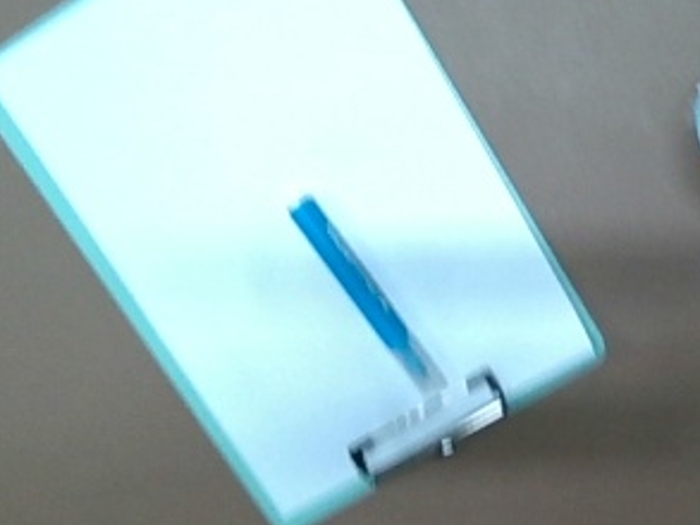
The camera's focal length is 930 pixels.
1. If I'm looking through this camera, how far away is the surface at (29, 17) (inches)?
21 inches
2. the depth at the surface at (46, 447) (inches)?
22 inches
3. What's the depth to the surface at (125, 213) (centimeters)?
53 centimeters
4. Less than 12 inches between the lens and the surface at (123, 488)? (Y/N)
N
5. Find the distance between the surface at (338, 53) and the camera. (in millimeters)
503 millimeters
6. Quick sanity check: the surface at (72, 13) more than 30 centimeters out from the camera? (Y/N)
Y
